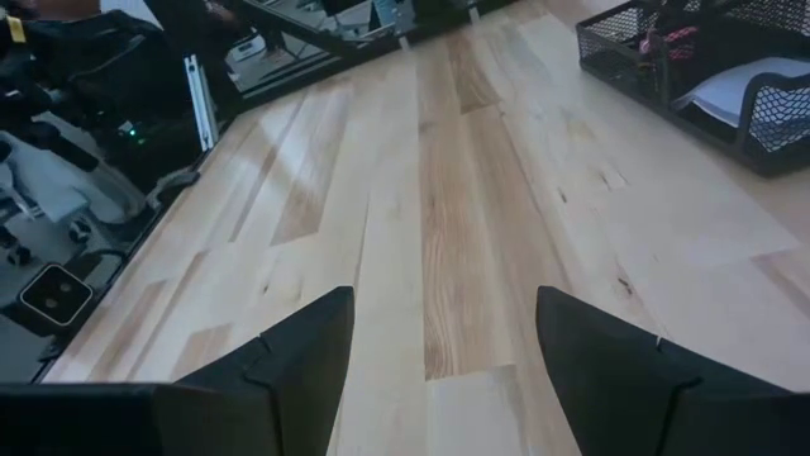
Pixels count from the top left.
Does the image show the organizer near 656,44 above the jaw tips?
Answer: yes
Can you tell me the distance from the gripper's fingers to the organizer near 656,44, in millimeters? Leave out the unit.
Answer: 248
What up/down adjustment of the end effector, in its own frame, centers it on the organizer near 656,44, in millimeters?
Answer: up 75
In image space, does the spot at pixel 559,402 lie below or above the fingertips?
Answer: below
